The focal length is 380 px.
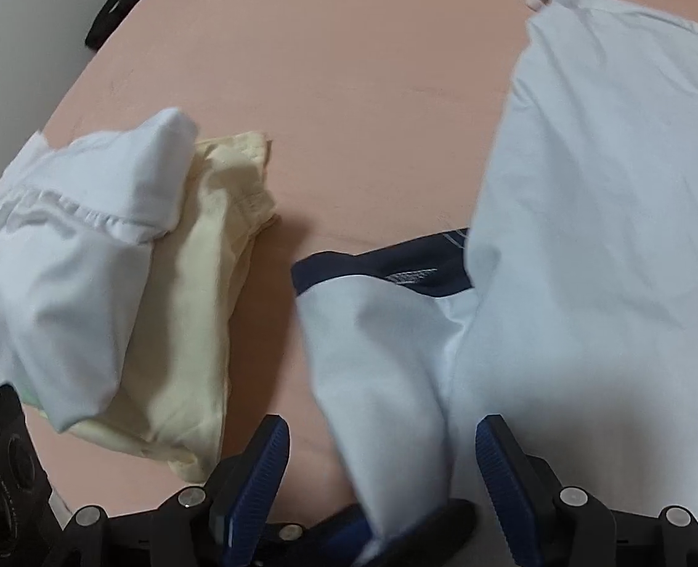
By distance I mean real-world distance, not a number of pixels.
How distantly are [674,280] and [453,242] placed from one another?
0.346 ft

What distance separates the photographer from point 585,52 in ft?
0.593

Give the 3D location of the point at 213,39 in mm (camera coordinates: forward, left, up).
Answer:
(370, 170, 299)

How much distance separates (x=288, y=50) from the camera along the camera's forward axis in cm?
29.8

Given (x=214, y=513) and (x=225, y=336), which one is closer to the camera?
(x=214, y=513)

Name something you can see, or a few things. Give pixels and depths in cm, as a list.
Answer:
- bedsheet (355, 48): 26.6 cm
- pale shirt (663, 264): 12.4 cm

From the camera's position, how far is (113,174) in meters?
0.132

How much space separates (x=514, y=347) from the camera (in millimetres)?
127

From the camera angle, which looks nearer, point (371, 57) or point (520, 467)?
point (520, 467)

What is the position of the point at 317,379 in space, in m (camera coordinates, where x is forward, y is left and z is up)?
(0.125, 0.011, -0.032)

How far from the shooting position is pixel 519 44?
21.4 centimetres

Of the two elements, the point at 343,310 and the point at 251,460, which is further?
the point at 343,310

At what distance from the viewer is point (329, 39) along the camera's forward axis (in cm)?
28.3

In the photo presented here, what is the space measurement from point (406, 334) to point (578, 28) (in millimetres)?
251

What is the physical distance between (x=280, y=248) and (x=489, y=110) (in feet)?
0.497

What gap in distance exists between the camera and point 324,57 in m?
0.275

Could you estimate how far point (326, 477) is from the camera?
16.4 cm

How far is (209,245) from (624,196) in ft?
0.624
